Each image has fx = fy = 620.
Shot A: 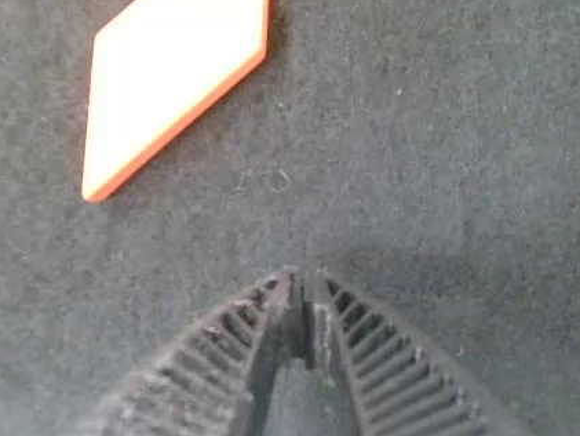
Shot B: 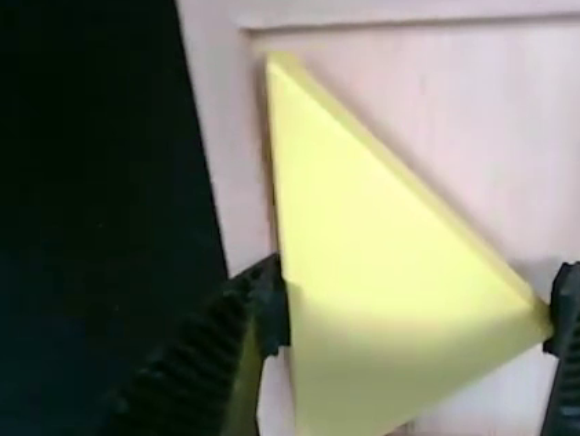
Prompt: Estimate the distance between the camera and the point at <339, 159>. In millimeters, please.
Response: 112

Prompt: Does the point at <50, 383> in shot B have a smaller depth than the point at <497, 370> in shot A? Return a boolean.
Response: false

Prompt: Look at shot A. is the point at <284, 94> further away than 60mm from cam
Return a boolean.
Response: true

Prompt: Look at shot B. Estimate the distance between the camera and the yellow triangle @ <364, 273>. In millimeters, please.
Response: 122

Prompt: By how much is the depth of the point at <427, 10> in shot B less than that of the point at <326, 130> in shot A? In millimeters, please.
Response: 35

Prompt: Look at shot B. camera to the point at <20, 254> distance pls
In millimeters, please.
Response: 147

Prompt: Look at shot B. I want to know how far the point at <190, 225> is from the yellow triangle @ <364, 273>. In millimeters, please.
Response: 41

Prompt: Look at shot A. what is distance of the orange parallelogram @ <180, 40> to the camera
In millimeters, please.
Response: 135

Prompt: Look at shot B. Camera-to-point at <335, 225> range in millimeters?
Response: 118

